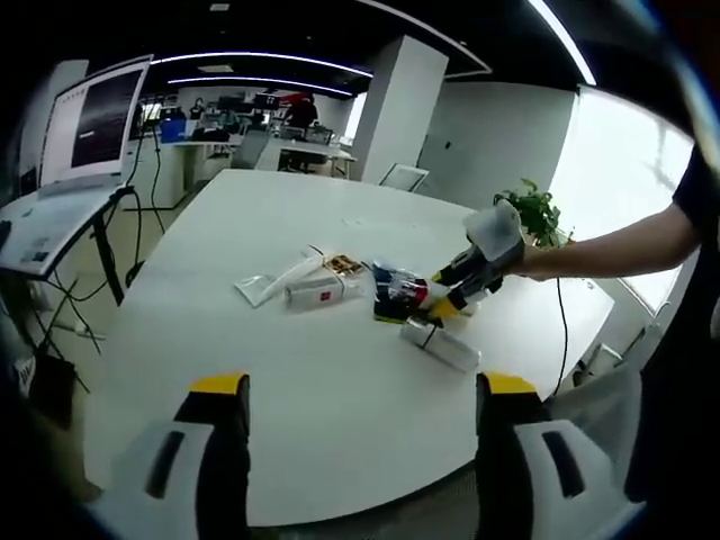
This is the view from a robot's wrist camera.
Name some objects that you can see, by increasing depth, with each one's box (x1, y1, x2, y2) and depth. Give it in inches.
white cylindrical bottle: [400, 317, 480, 372], 12.0 in
green potted plant: [494, 178, 560, 248], 33.4 in
office chair: [379, 163, 429, 192], 54.4 in
office chair: [230, 130, 270, 170], 67.7 in
office chair: [279, 148, 328, 174], 125.5 in

